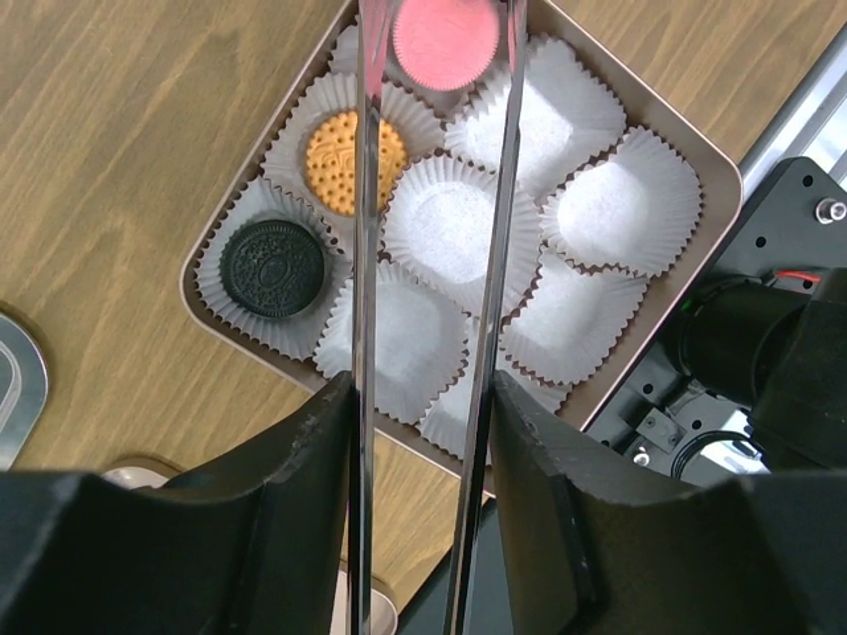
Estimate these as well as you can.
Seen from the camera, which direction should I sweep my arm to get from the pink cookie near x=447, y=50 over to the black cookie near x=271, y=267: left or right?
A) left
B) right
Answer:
A
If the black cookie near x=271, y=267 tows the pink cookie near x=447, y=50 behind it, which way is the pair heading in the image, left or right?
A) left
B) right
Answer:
A
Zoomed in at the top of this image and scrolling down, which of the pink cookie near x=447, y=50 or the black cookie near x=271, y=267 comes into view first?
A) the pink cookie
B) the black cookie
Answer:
A
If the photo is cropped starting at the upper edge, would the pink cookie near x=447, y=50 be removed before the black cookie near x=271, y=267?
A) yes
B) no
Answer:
A
